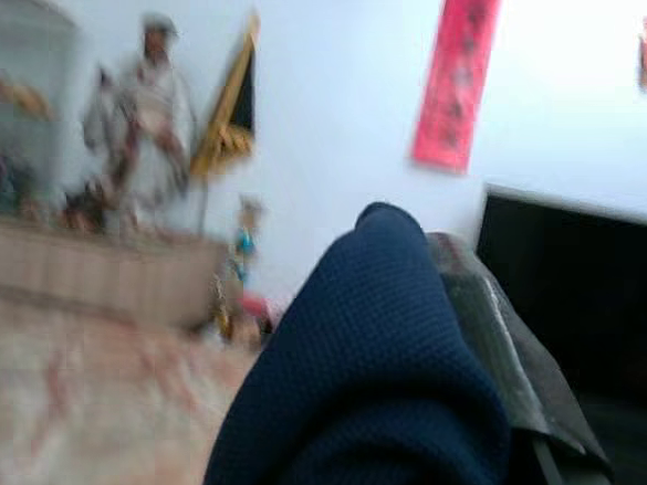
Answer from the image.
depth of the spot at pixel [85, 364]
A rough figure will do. ~30 in
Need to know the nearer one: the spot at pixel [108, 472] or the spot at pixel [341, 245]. the spot at pixel [341, 245]
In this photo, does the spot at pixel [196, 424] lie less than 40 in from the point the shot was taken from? yes
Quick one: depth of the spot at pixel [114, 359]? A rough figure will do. ~32 in
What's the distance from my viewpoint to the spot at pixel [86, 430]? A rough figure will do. ~22 in
